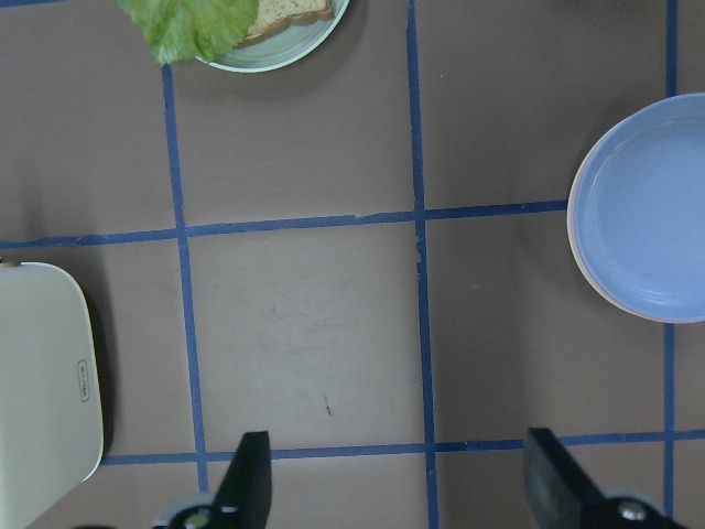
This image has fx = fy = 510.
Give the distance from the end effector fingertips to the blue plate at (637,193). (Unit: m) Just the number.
0.433

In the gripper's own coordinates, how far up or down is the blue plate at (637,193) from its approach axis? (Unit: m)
up: 0.089

